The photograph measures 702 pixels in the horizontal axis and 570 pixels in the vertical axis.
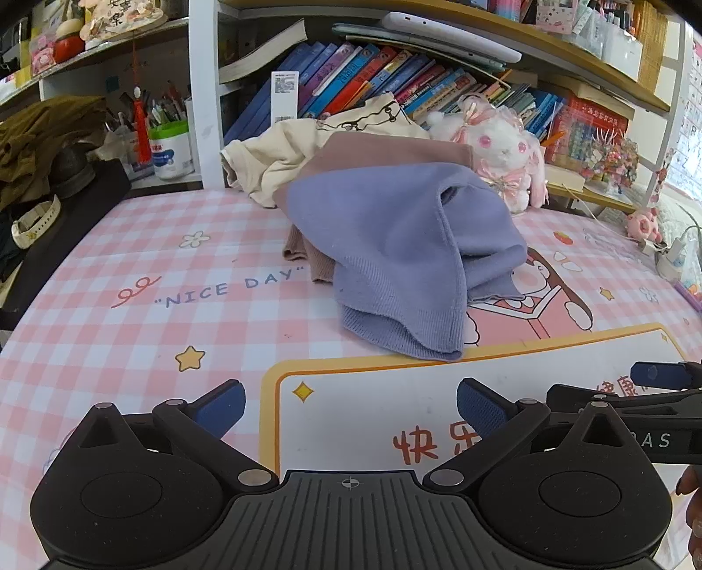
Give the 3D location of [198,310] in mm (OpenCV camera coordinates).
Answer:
(-139, 6, 277)

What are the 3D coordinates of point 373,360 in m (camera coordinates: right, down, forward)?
(0.017, 0.044, 0.251)

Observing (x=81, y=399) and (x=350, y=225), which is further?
(x=350, y=225)

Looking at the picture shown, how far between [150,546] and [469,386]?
12.5cm

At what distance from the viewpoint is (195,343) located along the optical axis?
249 millimetres

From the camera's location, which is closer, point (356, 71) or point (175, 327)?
point (175, 327)

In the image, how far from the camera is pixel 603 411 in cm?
7.6

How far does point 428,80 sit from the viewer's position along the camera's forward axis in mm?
451

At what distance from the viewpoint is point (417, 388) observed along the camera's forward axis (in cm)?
23.3

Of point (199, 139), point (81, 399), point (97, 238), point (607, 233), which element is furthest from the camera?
point (607, 233)

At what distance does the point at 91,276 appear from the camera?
0.30m

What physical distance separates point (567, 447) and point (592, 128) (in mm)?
737

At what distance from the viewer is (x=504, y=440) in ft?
0.24

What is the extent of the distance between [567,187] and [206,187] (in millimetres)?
674

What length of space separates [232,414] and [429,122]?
1.623 feet

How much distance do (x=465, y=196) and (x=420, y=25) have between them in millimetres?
262

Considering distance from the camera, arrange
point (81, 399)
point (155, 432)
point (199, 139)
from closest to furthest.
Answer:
point (155, 432) → point (81, 399) → point (199, 139)

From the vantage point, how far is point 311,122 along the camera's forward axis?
0.43m

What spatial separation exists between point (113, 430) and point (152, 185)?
1.949ft

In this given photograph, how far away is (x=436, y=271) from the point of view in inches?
12.10

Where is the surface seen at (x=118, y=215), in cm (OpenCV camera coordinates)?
(-37.2, -14.0, 41.4)

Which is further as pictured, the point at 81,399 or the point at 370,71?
the point at 370,71

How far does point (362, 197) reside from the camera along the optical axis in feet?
1.10
